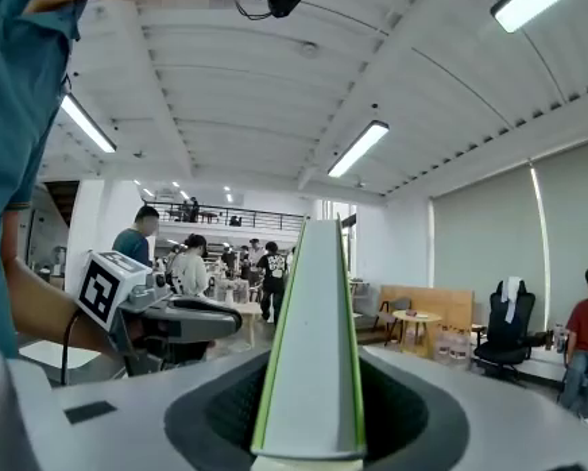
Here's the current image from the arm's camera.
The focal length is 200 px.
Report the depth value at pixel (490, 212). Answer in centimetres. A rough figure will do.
198 cm

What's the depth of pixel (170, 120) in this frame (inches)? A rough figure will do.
82 in

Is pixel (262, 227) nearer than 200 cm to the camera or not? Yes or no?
no

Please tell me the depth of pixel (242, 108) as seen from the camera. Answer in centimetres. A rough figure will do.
206 cm

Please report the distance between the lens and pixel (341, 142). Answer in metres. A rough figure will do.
2.52 m

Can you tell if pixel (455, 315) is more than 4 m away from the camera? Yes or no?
no

